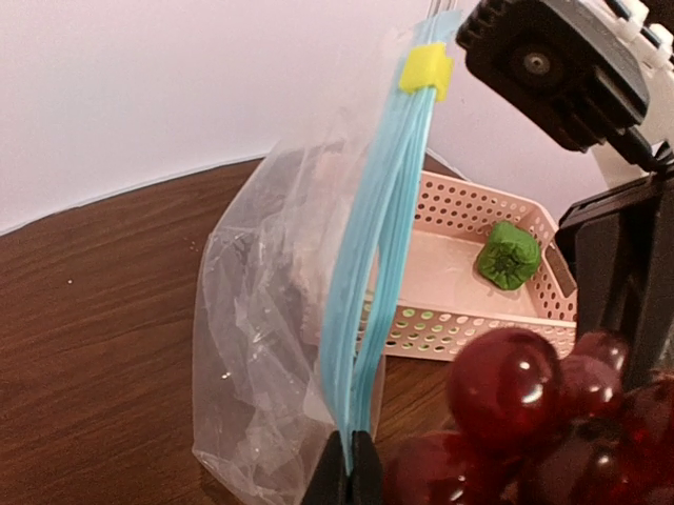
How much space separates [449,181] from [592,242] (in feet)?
1.055

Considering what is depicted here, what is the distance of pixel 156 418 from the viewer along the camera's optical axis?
0.738 feet

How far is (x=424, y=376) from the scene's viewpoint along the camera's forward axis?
30.0 centimetres

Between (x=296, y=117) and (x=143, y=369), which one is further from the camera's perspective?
(x=296, y=117)

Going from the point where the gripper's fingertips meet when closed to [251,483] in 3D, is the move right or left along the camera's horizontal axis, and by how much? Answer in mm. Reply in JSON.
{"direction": "left", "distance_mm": 65}

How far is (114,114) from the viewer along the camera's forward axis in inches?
14.00

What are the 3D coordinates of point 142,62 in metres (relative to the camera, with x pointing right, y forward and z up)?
(-0.251, 0.340, 0.247)

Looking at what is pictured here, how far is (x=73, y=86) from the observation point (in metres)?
0.298

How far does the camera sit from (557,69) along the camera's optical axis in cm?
7.4

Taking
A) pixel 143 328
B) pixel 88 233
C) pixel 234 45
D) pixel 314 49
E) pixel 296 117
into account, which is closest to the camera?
pixel 143 328

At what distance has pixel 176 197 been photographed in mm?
412

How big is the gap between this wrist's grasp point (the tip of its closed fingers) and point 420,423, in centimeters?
19.9

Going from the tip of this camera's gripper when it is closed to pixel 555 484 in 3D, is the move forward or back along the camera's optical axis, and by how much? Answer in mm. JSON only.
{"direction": "back", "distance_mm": 41}

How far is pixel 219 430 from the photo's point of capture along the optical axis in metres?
0.221

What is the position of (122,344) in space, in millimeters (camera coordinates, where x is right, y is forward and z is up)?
(-193, 260, -71)

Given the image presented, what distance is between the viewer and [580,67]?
0.069 meters

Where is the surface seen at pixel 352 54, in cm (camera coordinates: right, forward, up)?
(1.1, 52.6, 35.2)

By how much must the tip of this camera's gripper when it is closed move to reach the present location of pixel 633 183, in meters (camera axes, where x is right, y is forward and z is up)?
(0.103, 0.004, 0.082)

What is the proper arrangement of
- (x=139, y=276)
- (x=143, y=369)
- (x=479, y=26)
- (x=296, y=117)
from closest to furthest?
1. (x=479, y=26)
2. (x=143, y=369)
3. (x=139, y=276)
4. (x=296, y=117)

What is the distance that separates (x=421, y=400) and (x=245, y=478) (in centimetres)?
15.7

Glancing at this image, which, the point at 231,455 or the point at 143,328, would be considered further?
the point at 143,328

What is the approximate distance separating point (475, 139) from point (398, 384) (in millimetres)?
508

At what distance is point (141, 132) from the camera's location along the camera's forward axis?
0.395m

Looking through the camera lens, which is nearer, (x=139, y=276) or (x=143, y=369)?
(x=143, y=369)

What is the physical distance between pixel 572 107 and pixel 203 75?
46.1 cm

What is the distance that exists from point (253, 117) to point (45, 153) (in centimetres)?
30.5

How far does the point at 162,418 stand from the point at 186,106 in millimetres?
390
